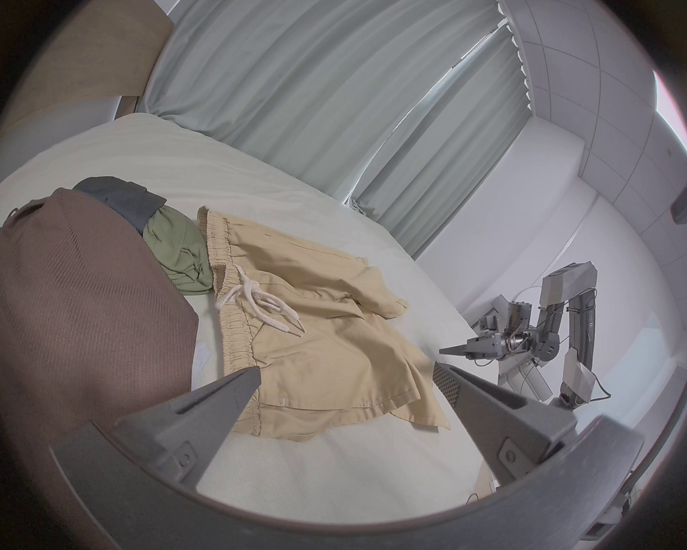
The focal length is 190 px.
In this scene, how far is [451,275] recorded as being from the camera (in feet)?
6.843

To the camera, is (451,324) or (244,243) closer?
(244,243)

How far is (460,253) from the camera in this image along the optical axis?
2011mm

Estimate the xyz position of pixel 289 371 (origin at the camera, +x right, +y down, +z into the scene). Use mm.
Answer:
(-55, 99, 174)

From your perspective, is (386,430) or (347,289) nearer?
(386,430)

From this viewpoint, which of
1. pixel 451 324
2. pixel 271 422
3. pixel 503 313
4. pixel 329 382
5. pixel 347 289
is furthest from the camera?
pixel 503 313

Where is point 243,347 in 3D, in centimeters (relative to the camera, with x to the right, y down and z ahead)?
(-10.1, 7.4, 16.6)

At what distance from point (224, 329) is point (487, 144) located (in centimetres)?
245.7

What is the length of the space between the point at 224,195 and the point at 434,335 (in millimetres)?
696

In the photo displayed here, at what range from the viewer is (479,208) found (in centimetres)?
184.0

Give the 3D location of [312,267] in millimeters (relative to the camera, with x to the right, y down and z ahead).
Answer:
(-45, -11, 269)

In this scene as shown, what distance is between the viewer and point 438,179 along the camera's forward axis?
1557 mm

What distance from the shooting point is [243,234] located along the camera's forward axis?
0.227 metres

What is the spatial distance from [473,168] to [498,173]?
1.752 ft

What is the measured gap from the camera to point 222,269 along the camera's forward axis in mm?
200

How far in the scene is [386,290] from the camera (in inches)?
19.95

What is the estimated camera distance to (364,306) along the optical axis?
1.163ft

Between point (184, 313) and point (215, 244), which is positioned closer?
point (184, 313)

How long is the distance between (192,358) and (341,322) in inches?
8.54

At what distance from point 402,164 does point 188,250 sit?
4.976 ft

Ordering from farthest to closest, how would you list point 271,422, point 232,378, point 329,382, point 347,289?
point 347,289, point 329,382, point 271,422, point 232,378

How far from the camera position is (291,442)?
0.138 metres

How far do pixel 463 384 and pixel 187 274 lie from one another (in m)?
0.270
